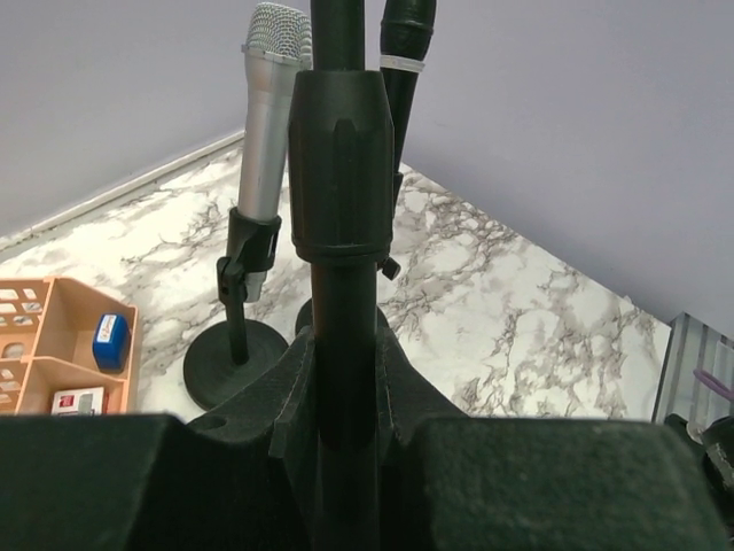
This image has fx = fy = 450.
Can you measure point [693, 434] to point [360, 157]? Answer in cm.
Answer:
64.2
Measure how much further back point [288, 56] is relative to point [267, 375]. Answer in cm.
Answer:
20.7
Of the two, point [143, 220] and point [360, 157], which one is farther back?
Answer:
point [143, 220]
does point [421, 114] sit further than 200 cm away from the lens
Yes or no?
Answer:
no
